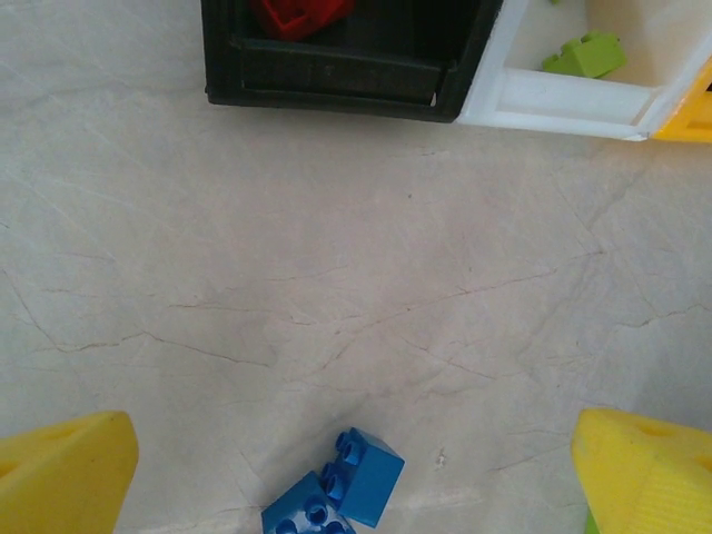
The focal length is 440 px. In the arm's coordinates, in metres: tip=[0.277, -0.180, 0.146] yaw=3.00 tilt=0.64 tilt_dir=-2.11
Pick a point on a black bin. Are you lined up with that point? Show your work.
Black bin: at (335, 78)
Spot straight below the gripper: (278, 371)
Error right in the image ≈ 0.017 m
Error up in the image ≈ 0.133 m
Image right, in the arm's axes = (cos(yaw), sin(yaw)) = (cos(3.00), sin(3.00)) = (-0.990, 0.141)
Image up, in the arm's axes = (-sin(yaw), cos(yaw)) = (-0.141, -0.990)
Move = error right · image right + error up · image up = 0.017 · (-0.990, 0.141) + 0.133 · (-0.141, -0.990) = (-0.036, -0.129) m
Target = tip + move = (0.277, -0.180) + (-0.036, -0.129) = (0.241, -0.309) m
Length of the move = √((-0.036)² + (-0.129)²) = 0.134 m
Lined up (within 0.02 m)? 0.134 ≥ 0.02, so no
